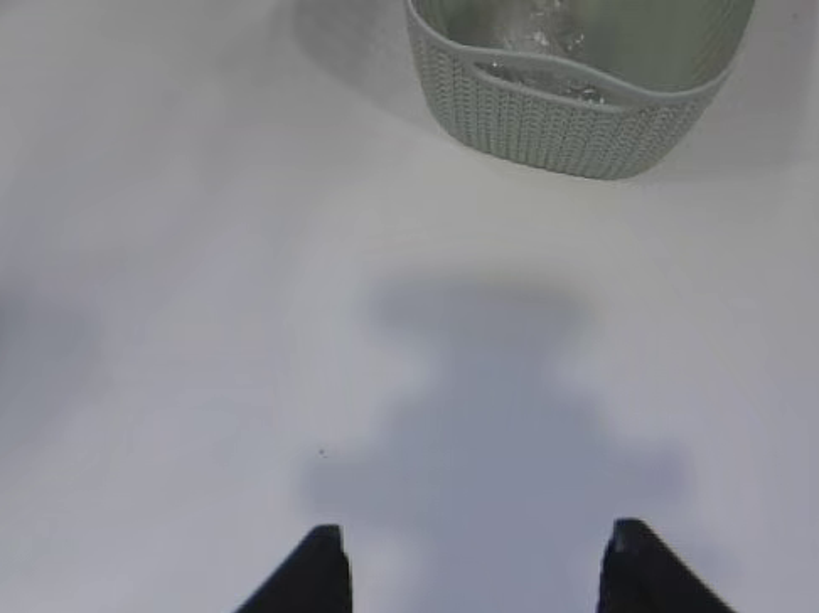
In this image, the plastic sheet at (531, 26) sits on the gripper's right.
Pointing the fingers straight at the basket at (568, 110) calls for a shift of 0.047 m right and 0.028 m up.
In the gripper frame, the vertical correction needed to align with the plastic sheet at (531, 26) is 0.059 m up.
The forward distance from the fingertips along the approach axis to the plastic sheet at (531, 26) is 0.350 m.
Along where the gripper points, the separation between its tips and the basket at (568, 110) is 0.276 m.
